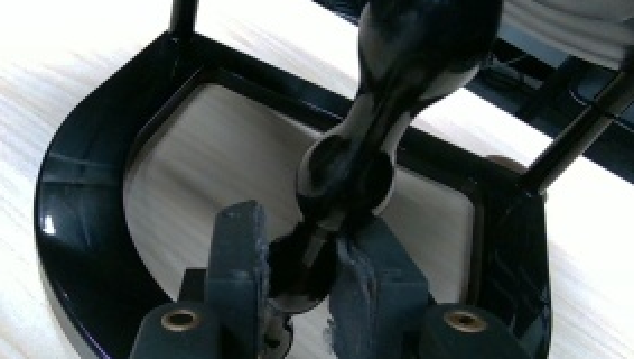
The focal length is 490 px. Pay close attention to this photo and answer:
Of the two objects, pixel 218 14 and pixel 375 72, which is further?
pixel 218 14

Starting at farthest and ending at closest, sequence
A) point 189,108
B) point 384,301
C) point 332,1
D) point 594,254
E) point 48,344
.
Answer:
1. point 332,1
2. point 594,254
3. point 189,108
4. point 48,344
5. point 384,301

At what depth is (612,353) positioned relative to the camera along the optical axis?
268 mm

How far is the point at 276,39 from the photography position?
1.264ft

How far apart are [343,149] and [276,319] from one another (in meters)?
0.046

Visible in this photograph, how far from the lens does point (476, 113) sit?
0.401 metres

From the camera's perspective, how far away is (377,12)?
0.264ft

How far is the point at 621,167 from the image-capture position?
165.5 centimetres

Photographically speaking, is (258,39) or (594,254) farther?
(258,39)

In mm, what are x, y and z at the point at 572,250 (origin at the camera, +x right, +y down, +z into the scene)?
(155, 44, 319)

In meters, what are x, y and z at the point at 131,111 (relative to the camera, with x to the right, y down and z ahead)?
(-0.101, -0.037, 0.258)

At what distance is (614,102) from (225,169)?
0.607 ft

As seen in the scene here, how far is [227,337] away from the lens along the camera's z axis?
0.077m

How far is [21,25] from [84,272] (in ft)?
0.667

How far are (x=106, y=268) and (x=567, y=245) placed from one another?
0.273 m

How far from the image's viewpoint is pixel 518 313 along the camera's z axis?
0.246 metres

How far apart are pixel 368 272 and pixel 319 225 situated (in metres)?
0.017

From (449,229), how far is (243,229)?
222 mm

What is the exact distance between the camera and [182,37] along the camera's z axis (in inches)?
12.46

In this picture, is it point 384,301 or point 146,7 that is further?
point 146,7

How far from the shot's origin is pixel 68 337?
17.5cm

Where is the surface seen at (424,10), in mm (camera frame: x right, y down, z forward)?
(15, -25, 76)

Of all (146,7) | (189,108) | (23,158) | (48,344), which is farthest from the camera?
(146,7)
